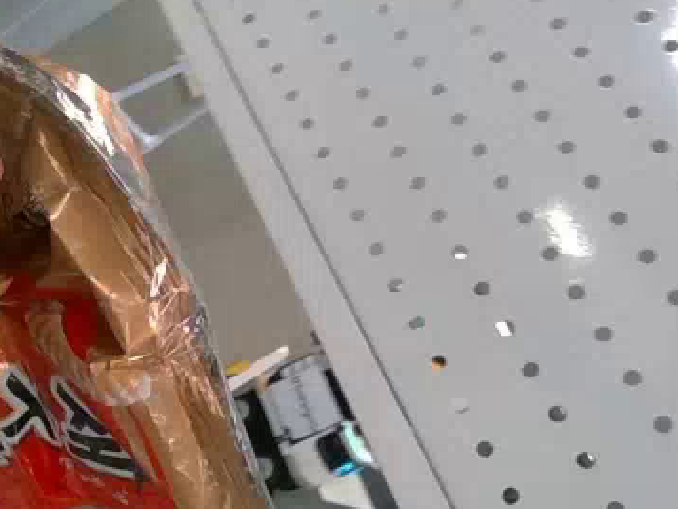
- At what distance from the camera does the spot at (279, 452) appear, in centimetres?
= 412.2
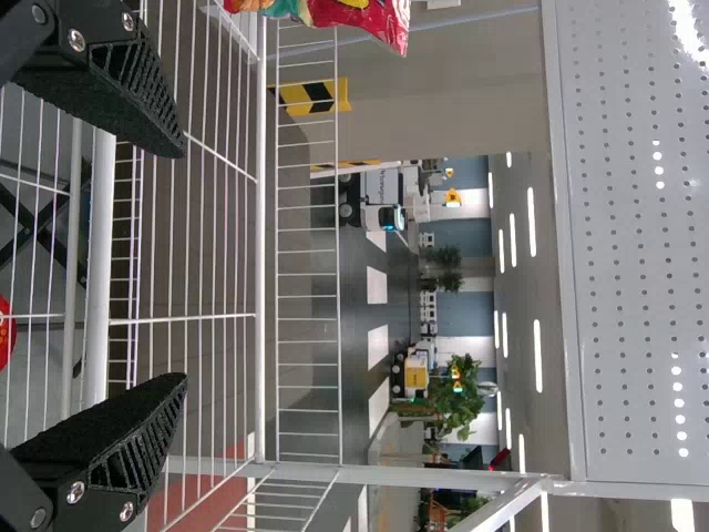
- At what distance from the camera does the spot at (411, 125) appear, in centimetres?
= 183.9
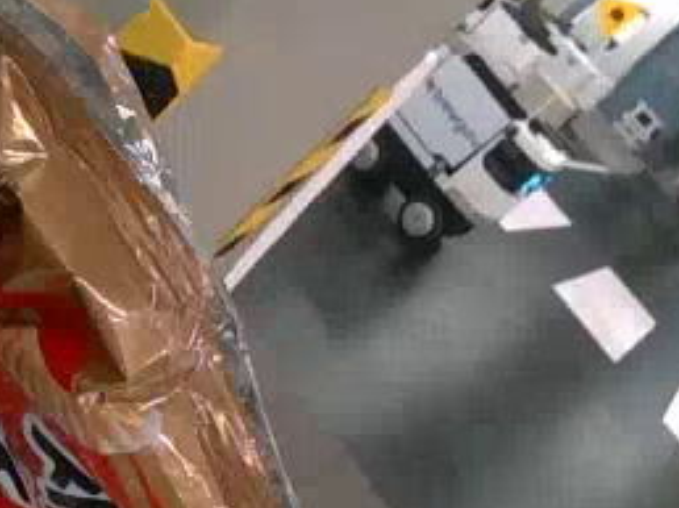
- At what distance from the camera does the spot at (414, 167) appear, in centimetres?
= 421.1
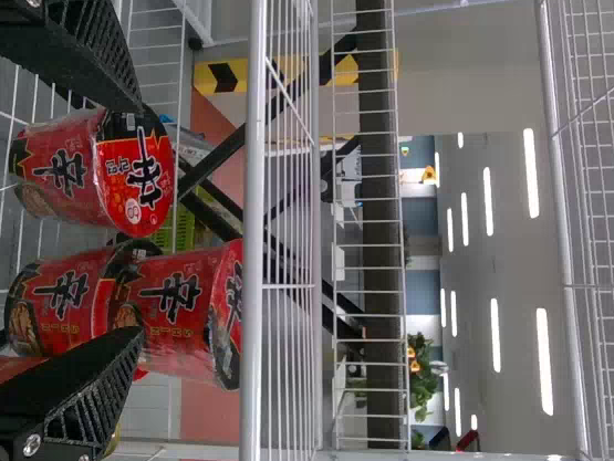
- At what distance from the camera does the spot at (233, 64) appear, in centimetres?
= 165.9
